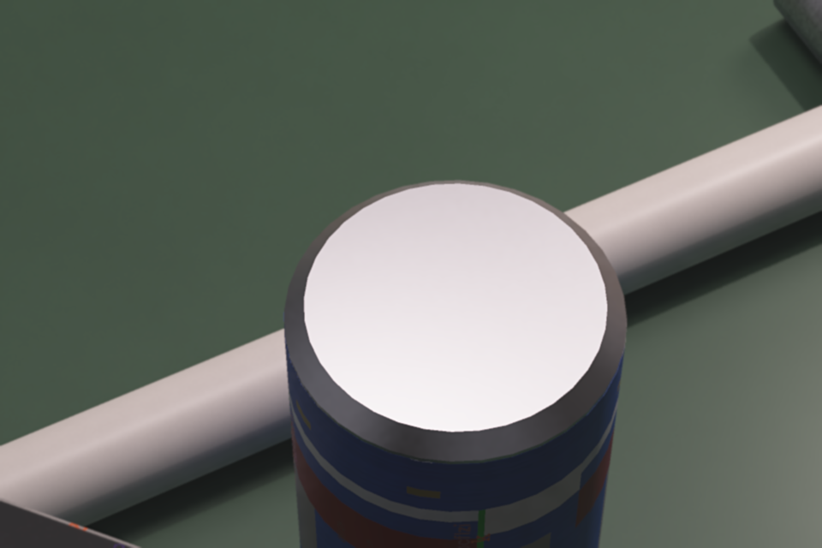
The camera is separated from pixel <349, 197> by 62.8 cm.
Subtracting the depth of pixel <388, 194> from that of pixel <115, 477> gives 7.9 cm.
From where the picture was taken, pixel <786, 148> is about 60.4 cm away.
